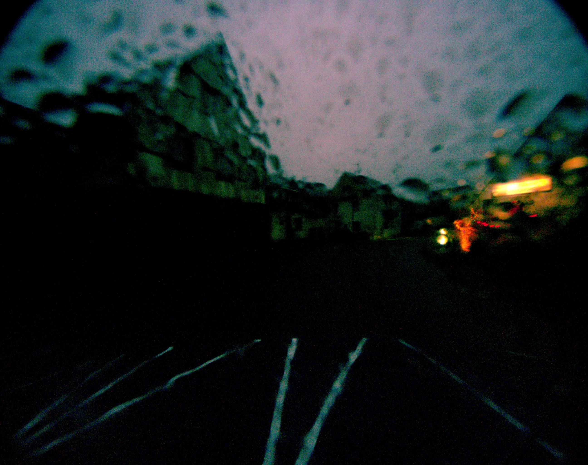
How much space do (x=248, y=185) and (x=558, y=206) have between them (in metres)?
15.3

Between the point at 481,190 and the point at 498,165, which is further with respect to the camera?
the point at 481,190

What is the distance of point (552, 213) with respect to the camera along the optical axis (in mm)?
10268

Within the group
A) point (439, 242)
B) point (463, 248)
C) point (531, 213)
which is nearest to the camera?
point (531, 213)

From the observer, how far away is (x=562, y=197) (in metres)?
9.97

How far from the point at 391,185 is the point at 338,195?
29.9 ft

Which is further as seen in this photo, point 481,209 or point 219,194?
point 481,209

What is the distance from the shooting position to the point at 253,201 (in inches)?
395

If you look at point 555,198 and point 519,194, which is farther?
point 519,194

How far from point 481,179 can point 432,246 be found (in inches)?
277

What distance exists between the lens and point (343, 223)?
3414cm

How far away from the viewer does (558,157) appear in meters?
10.2

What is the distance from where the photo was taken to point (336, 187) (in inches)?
1359

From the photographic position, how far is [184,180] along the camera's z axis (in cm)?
644

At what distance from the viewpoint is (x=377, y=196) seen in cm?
3078

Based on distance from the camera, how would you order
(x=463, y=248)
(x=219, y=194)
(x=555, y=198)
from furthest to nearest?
1. (x=463, y=248)
2. (x=555, y=198)
3. (x=219, y=194)

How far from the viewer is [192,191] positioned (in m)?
6.68

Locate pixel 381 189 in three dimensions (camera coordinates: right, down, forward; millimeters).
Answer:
(14218, -7515, 33920)

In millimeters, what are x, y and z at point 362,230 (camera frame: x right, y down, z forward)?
(10392, -683, 31672)

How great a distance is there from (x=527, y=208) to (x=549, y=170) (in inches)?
77.8

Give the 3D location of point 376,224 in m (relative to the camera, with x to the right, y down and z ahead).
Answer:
(12.12, -1.46, 30.58)

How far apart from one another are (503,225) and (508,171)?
2969 millimetres

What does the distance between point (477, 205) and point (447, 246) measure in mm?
5713
